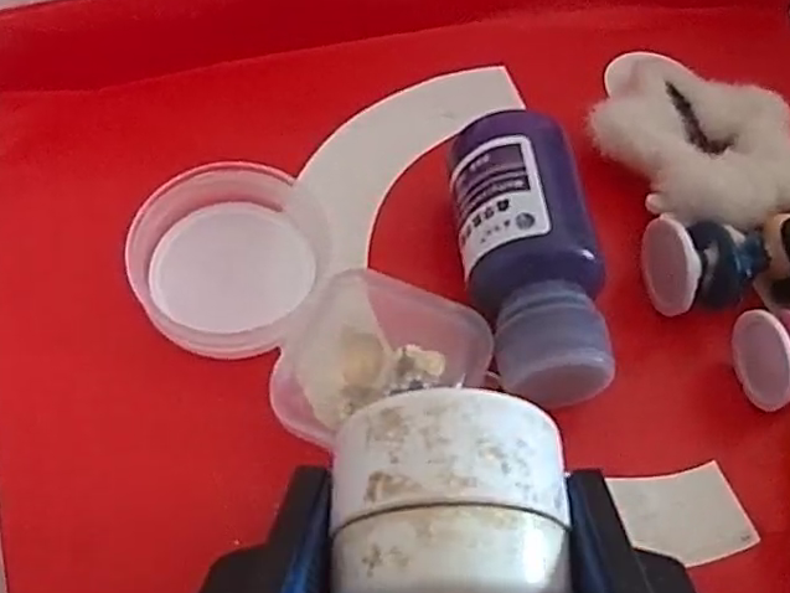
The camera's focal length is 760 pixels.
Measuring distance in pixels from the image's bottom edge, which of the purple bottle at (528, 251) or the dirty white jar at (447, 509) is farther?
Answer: the purple bottle
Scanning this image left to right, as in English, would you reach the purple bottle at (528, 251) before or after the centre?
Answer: after
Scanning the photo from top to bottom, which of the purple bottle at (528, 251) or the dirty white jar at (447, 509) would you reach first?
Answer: the purple bottle
